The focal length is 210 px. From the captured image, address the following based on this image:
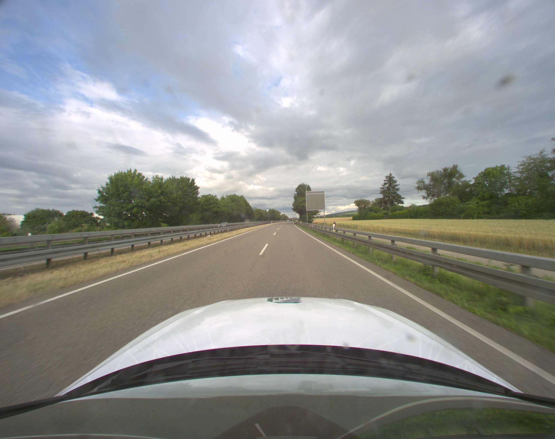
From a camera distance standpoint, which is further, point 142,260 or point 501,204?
point 501,204

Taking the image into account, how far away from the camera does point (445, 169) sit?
61287 mm

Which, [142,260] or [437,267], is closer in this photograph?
[437,267]

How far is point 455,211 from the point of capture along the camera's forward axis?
43.3m

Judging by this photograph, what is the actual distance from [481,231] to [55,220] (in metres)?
104

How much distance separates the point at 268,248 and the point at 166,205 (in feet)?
87.1

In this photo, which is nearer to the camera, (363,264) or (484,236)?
(363,264)

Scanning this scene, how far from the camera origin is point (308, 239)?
15387 mm

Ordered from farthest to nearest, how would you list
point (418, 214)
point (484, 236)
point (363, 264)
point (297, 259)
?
point (418, 214), point (484, 236), point (297, 259), point (363, 264)

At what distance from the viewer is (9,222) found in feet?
234

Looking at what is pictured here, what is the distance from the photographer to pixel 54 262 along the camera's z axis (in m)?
8.33

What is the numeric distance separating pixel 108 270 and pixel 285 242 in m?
9.28

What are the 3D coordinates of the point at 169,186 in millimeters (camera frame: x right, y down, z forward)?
(-17331, -4899, 32183)

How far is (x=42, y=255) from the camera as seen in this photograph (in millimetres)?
6840

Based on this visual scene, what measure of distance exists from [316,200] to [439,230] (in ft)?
74.9

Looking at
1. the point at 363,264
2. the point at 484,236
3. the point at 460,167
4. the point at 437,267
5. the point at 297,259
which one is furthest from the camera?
the point at 460,167

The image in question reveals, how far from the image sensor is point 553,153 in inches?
1326

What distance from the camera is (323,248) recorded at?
10.8 m

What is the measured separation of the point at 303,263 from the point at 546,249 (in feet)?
44.5

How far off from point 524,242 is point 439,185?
5993 centimetres

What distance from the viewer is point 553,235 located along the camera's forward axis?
1135cm

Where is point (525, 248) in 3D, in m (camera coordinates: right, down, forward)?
(13.66, 1.65, 11.63)

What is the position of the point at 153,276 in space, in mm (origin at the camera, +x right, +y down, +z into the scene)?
(-3485, 1556, 5645)
